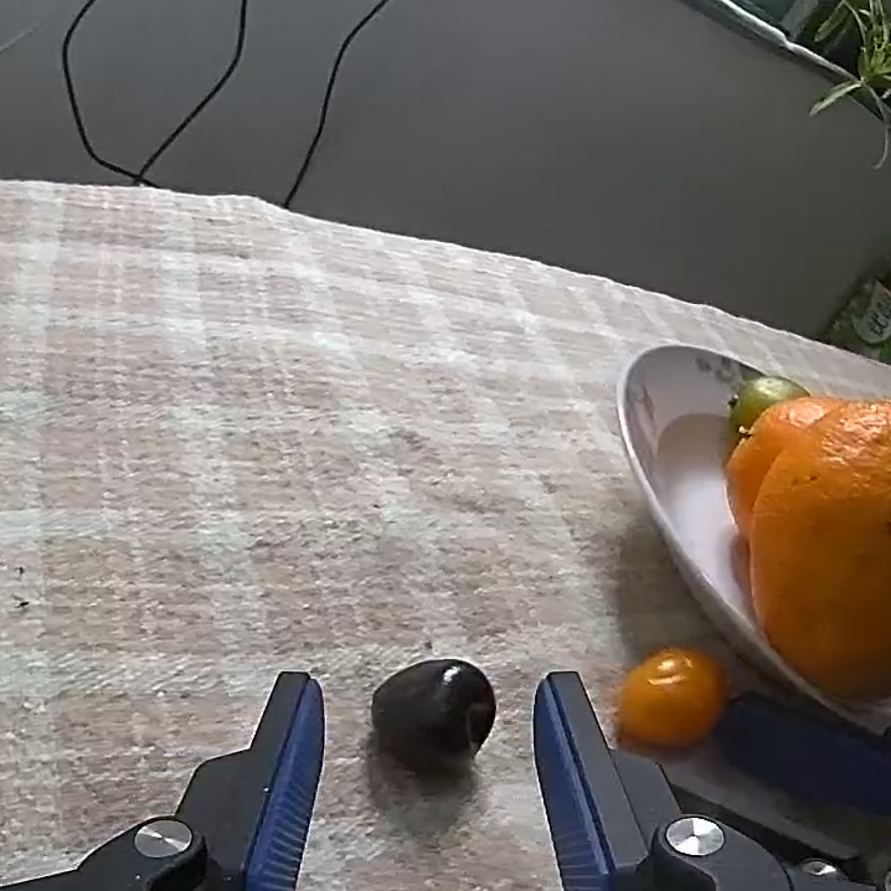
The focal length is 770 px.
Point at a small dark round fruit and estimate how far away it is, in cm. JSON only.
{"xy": [433, 711], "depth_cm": 14.3}
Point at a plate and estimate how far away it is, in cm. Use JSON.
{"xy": [675, 392], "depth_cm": 26.6}
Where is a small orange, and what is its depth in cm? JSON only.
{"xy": [675, 694], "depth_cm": 17.2}
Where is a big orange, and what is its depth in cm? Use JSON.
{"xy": [875, 531], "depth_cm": 14.3}
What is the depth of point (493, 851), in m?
0.142
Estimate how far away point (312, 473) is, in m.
0.200
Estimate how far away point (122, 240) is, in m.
0.239
